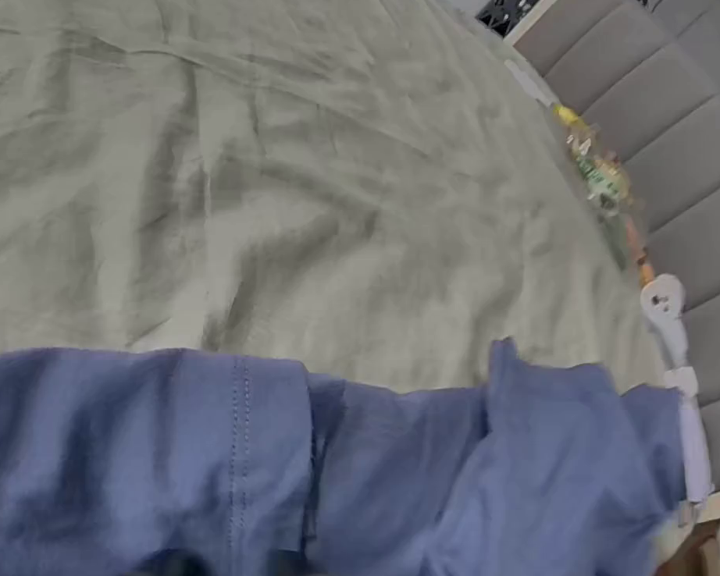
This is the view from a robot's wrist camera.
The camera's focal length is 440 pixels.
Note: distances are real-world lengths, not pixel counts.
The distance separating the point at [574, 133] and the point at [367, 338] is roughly 26.1 inches.
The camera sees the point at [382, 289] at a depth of 8.7 inches.
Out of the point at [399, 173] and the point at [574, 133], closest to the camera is the point at [399, 173].
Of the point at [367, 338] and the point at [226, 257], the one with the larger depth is the point at [367, 338].
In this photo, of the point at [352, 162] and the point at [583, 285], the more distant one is the point at [583, 285].
